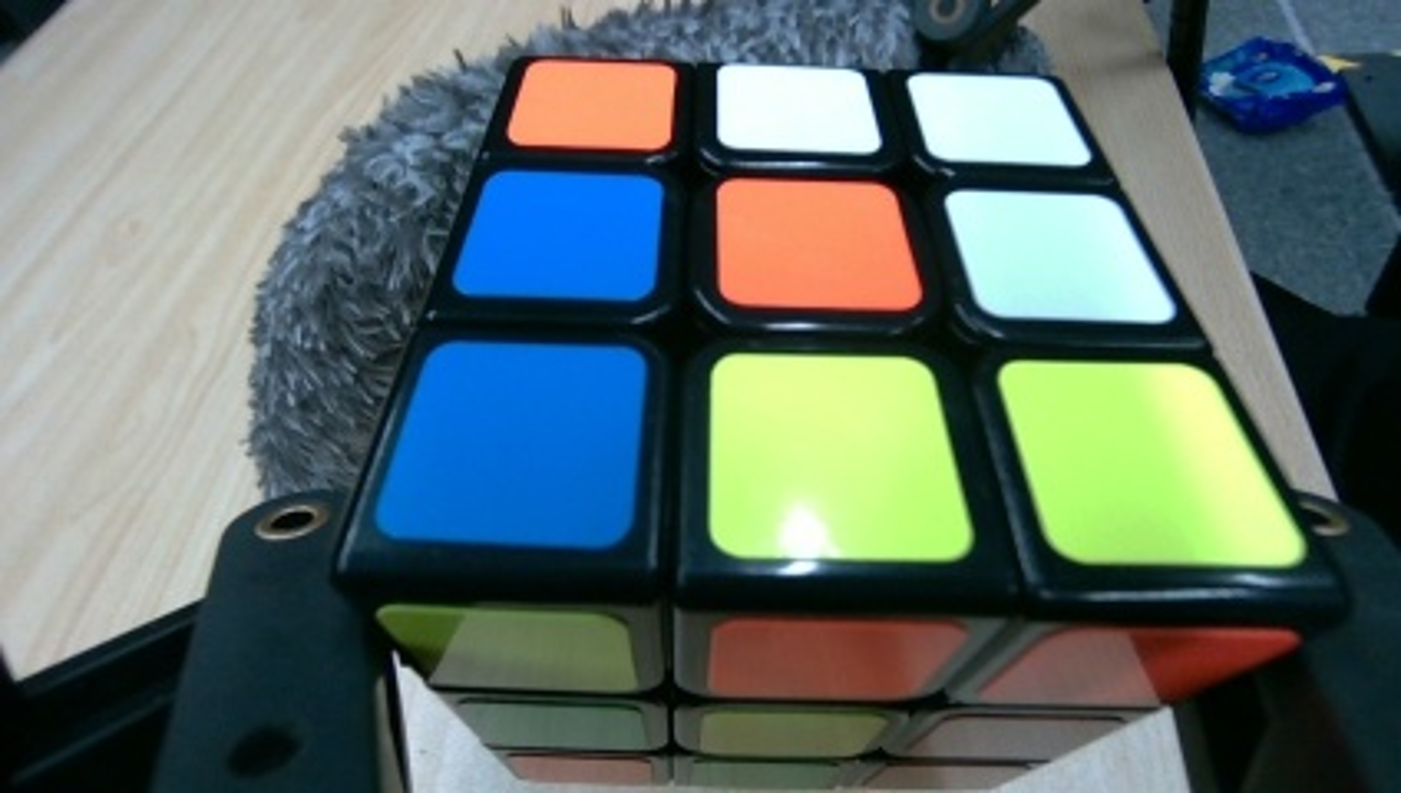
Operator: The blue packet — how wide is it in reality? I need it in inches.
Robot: 6.6
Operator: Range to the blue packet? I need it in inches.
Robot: 43.1
